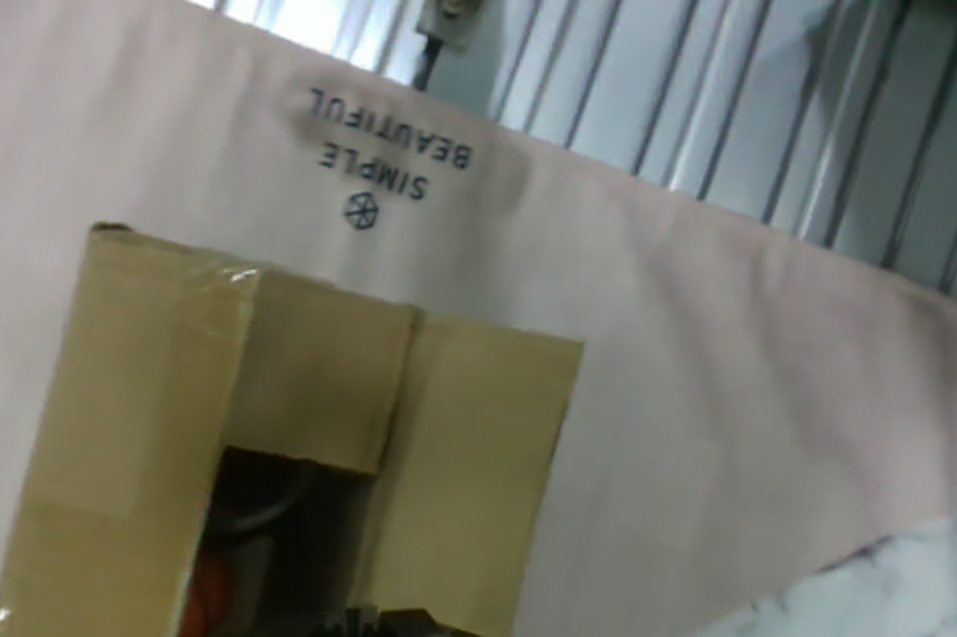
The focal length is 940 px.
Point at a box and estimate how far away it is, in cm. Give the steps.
Pixel: (233, 364)
Edges: (26, 481), (515, 605)
Size in pixels = sqrt((515 - 26)^2 + (605 - 481)^2) = 504 px
True size: about 15.0 cm
Distance from the camera = focal length * true size / size in pixels = 940 * 15.0 / 504 = 28.0 cm
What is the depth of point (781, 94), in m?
0.500
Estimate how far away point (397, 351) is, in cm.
30.7
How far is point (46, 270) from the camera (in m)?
0.417
